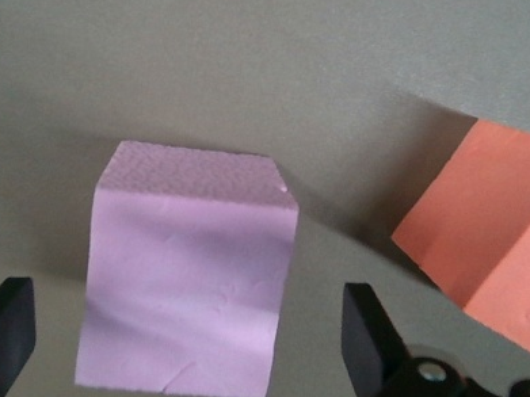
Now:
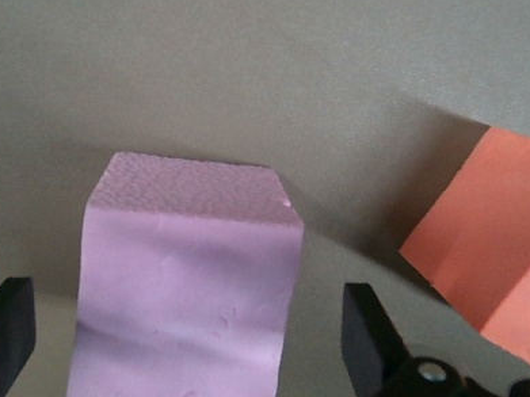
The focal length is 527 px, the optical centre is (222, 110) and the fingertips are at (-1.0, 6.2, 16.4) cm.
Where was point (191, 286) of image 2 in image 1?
[193, 265]
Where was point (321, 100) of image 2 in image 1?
[317, 93]
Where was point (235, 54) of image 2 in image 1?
[235, 49]
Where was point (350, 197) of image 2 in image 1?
[344, 185]
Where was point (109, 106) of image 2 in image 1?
[115, 97]
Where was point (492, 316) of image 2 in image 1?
[475, 294]
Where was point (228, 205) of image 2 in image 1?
[228, 189]
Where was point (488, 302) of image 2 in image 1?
[471, 282]
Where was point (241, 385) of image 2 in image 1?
[239, 357]
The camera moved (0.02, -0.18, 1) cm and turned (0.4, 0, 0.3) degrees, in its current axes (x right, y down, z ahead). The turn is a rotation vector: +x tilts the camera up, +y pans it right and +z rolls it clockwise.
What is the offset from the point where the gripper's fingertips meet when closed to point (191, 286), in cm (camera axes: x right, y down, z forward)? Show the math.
Same point in image 1: (193, 265)
Lens distortion: small
Without the rotation = (193, 265) rotated by (-0.4, 0, -0.3) degrees = (194, 269)
Shift in y = 269 - 286 = -17 px
Pixels from centre = 269 - 110 = 159 px
Depth = (focal length × move down - pixels from centre × move ahead) / shift = (527 × (-0.18) - 159 × 1) / (-17) = (-94.86 - 159) / (-17) = -253.86 / (-17) = 14.9 cm
Right of the camera = (x - centre x) × depth / focal length = (191 - 222) × 14.9 / 527 = -0.9 cm
Down from the camera = (y - centre y) × depth / focal length = (286 - 110) × 14.9 / 527 = 5.0 cm
Offset = (right, down, depth) - fingertips = (-0.9, 5.0, 14.9) - (-1.0, 6.2, 16.4) = (0.1, -1.2, -1.5) cm
If I closed now, would that point be between the fingertips? maybe
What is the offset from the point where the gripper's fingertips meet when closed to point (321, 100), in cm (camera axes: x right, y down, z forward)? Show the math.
Same point in image 1: (317, 93)
Lens distortion: small
Without the rotation = (317, 93) rotated by (-0.4, 0, -0.3) degrees = (317, 96)
Shift in x = 317 - 321 = -4 px, too small to triangulate
Depth by eye ≈ 19.8 cm
Right of the camera = (x - centre x) × depth / focal length = (321 - 222) × 19.8 / 527 = 3.7 cm
Down from the camera = (y - centre y) × depth / focal length = (100 - 110) × 19.8 / 527 = -0.4 cm
Offset = (right, down, depth) - fingertips = (3.7, -0.4, 19.8) - (-1.0, 6.2, 16.4) = (4.7, -6.6, 3.4) cm
If I closed now, would that point be between the fingertips? no
